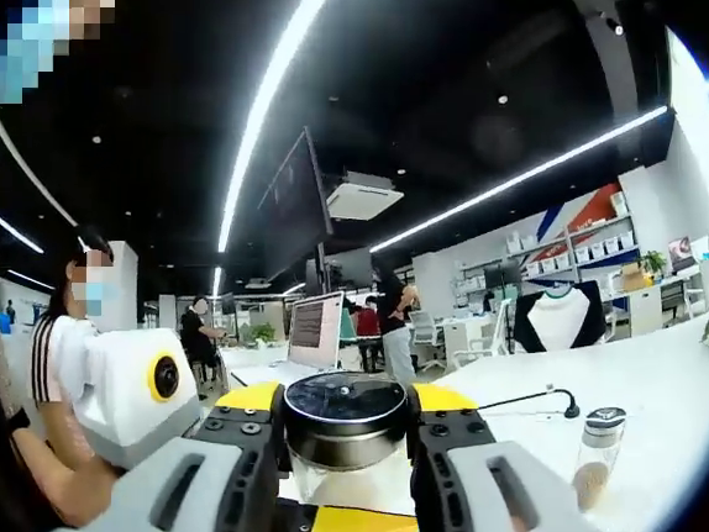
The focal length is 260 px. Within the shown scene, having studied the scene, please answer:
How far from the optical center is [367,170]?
3.34 metres

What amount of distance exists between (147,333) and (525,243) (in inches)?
222.85

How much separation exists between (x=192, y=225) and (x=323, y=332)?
411.7 cm

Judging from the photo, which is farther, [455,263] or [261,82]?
[455,263]

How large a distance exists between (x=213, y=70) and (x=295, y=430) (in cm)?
244.6

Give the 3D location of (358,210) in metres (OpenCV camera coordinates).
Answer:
(0.064, -0.793, 3.657)

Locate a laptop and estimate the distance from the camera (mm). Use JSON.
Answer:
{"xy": [311, 332], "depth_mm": 875}

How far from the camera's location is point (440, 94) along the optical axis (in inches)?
82.51

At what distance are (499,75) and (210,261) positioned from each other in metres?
5.79

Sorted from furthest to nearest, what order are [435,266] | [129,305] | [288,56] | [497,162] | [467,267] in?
[435,266] → [467,267] → [129,305] → [497,162] → [288,56]

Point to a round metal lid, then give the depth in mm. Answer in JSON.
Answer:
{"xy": [346, 409], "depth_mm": 89}

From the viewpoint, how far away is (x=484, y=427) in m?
0.06

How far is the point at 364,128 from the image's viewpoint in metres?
2.59

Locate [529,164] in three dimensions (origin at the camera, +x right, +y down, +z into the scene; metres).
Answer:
(2.766, -1.596, 3.196)

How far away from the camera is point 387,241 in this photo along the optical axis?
5.41 m

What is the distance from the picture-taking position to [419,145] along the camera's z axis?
9.486 feet

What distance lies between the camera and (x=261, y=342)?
291.5cm

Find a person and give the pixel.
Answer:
(63, 344)

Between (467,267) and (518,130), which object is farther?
(467,267)

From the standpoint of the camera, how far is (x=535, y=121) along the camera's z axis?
89.38 inches
